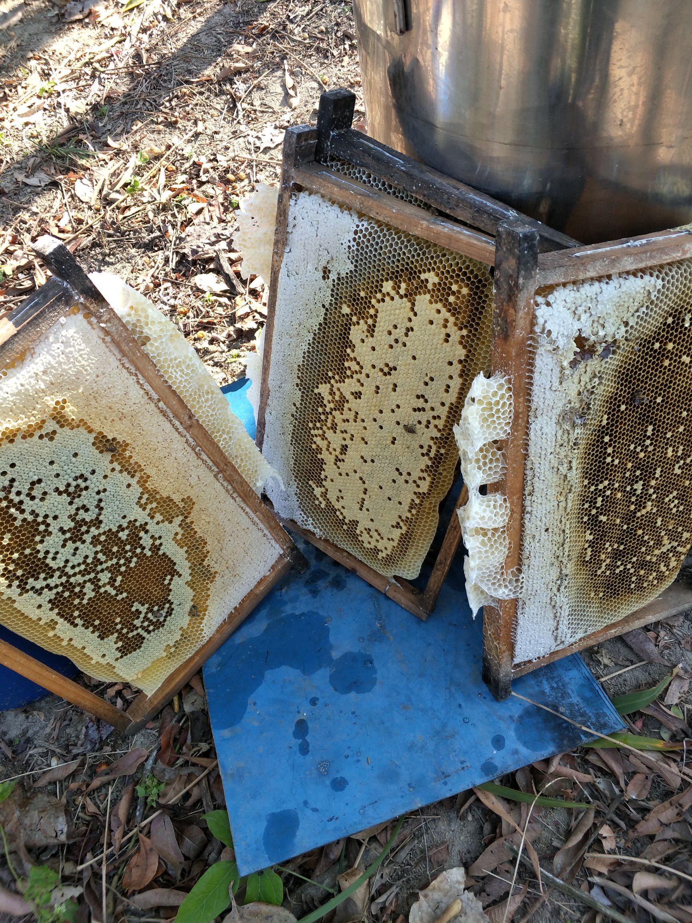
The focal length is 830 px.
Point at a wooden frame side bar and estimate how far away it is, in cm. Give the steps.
Location: (520, 377)
Endpoints: (501, 698), (520, 222)
Apparent size = sqrt((520 - 501)^2 + (698 - 222)^2) = 476 px
Real size: about 41.3 cm
Depth = focal length * real size / apparent size = 830 * 41.3 / 476 = 72.0 cm
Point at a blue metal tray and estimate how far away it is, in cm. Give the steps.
Location: (370, 710)
Endpoints: (215, 728), (595, 684)
Apparent size = sqrt((595 - 215)^2 + (728 - 684)^2) = 383 px
Real size: about 43.7 cm
Depth = focal length * real size / apparent size = 830 * 43.7 / 383 = 94.7 cm
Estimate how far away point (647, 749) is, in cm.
92.4
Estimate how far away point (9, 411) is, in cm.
75.4
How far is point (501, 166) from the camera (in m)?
0.822
